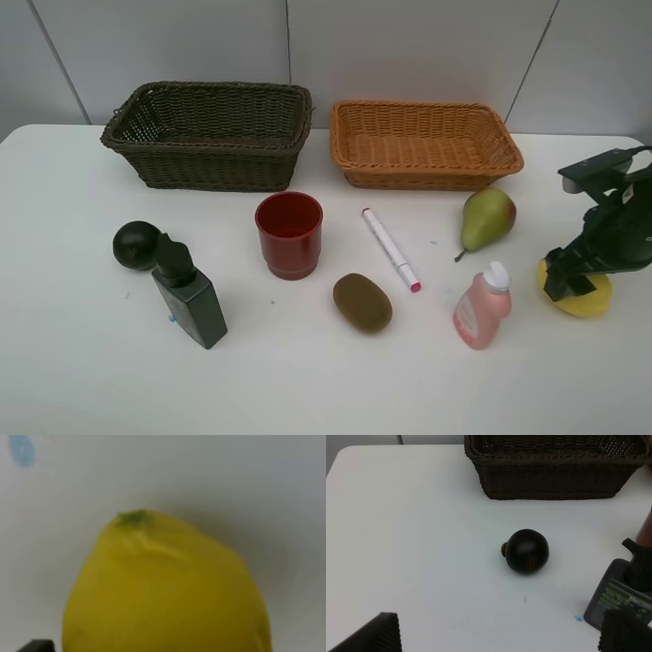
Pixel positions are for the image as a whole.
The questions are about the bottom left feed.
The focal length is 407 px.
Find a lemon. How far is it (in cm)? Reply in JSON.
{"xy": [171, 618], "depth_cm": 10.1}
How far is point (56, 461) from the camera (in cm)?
14.0
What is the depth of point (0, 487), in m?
0.14
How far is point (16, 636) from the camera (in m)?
0.15
